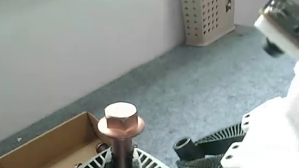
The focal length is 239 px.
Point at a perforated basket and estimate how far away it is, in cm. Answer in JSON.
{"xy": [209, 14], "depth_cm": 58.5}
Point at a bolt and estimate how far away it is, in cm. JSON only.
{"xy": [120, 166], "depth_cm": 11.7}
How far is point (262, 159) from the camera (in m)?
0.142
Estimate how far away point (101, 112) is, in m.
0.474
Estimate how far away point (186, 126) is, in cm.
39.0
